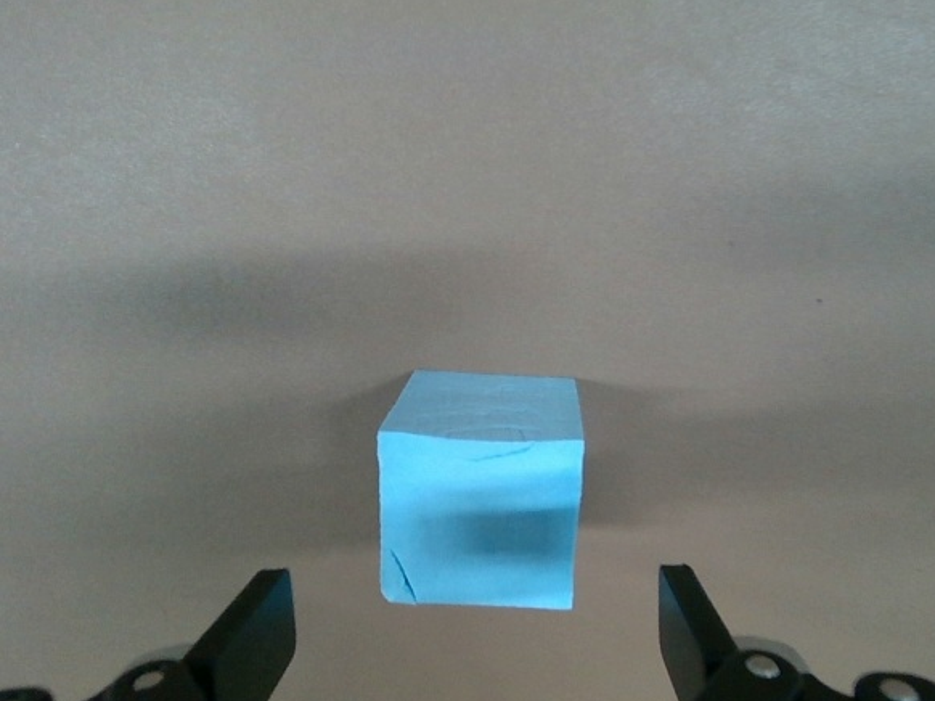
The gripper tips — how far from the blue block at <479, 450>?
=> 35mm
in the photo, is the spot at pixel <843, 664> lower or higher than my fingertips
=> lower
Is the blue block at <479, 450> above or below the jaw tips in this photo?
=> above
